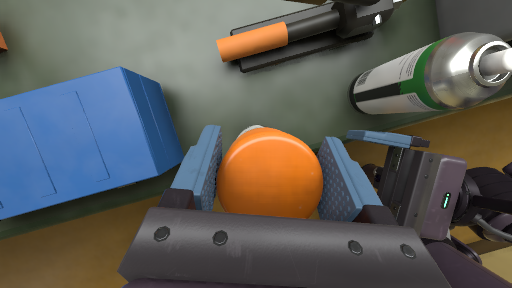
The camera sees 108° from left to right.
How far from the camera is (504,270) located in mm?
1127

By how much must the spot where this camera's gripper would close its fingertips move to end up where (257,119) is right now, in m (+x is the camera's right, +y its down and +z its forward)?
(-0.007, -0.043, 0.155)

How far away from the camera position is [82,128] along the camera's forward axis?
0.195 meters

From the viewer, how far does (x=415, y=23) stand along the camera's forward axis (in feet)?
0.910

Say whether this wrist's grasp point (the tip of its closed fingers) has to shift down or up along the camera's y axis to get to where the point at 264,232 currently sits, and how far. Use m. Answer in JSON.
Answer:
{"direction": "down", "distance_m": 0.023}

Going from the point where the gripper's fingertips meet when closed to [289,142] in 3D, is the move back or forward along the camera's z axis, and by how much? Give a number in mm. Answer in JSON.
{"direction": "back", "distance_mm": 26}

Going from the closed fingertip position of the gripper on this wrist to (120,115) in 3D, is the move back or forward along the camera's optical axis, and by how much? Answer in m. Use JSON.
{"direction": "forward", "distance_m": 0.065}

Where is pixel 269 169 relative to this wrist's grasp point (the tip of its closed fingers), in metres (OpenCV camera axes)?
(-0.002, 0.009, -0.025)

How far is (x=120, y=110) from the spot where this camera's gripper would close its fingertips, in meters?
0.169

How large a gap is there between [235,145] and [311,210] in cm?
5.9

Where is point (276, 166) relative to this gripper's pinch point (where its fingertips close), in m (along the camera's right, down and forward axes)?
(0.002, 0.007, -0.025)

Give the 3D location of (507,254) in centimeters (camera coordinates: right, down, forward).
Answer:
(162.9, 71.6, 121.1)

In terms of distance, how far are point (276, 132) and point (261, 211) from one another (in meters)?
0.047

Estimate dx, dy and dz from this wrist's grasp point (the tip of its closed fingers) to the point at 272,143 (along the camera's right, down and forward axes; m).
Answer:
(0.000, -0.006, -0.026)

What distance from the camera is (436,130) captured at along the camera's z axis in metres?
1.232

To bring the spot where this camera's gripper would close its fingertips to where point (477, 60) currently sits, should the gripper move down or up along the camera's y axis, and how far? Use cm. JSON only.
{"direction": "up", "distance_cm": 6.8}

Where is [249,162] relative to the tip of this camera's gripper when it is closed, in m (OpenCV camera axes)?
(-0.013, 0.004, -0.025)

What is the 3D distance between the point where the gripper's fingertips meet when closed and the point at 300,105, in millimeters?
178

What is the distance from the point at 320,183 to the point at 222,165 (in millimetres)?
58

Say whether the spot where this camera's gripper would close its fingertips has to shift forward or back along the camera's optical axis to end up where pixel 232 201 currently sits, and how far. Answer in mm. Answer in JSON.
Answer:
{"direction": "back", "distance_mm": 23}
